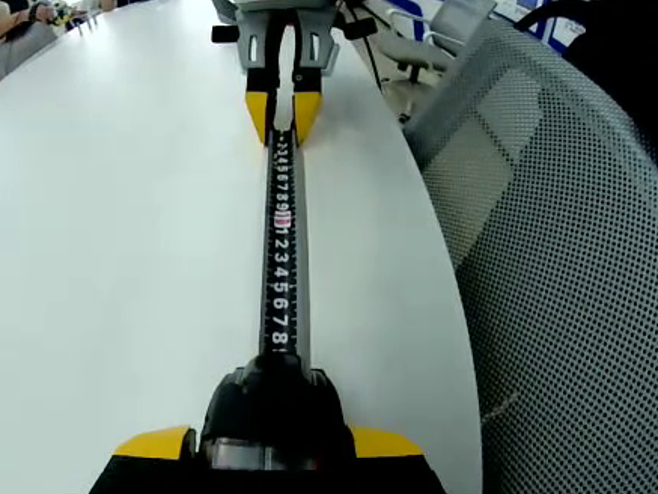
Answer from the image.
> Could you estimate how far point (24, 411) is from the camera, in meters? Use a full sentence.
Seen from the camera, point (24, 411) lies at a depth of 0.111m.
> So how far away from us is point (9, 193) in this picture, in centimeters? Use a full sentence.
The distance from the camera to point (9, 193) is 22.2cm.
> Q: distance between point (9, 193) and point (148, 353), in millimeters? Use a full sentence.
The Euclidean distance from point (9, 193) to point (148, 353) measures 295mm.
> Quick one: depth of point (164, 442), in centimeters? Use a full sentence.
From the viewpoint of this photo, point (164, 442) is 7.6cm away.
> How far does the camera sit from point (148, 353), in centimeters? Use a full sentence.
The estimated depth of point (148, 353) from the camera is 15.5cm.
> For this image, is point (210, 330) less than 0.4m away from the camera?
Yes
